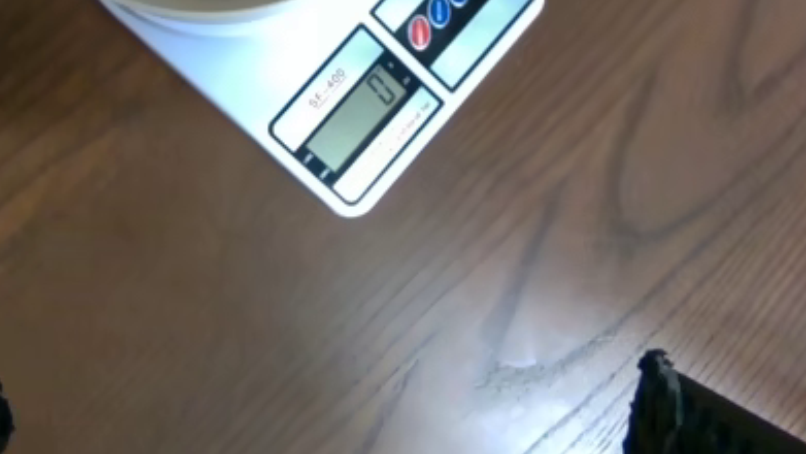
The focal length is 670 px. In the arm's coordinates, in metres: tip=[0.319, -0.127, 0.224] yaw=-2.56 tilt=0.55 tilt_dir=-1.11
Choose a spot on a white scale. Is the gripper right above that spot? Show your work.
White scale: at (343, 77)
Where the gripper would land: (282, 281)
Offset right in the image ≈ 0.027 m
Offset up in the image ≈ 0.096 m
Image right, in the arm's axes = (cos(yaw), sin(yaw)) = (cos(-2.56), sin(-2.56)) = (-0.836, -0.549)
Image up, in the arm's axes = (-sin(yaw), cos(yaw)) = (0.549, -0.836)
Move = offset right × image right + offset up × image up = 0.027 × (-0.836, -0.549) + 0.096 × (0.549, -0.836) = (0.030, -0.095) m
New position = tip + move = (0.319, -0.127) + (0.030, -0.095) = (0.349, -0.222) m
Distance to move = √(0.030² + (-0.095)²) = 0.100 m
Lined up (within 0.02 m)? 0.100 ≥ 0.02, so no
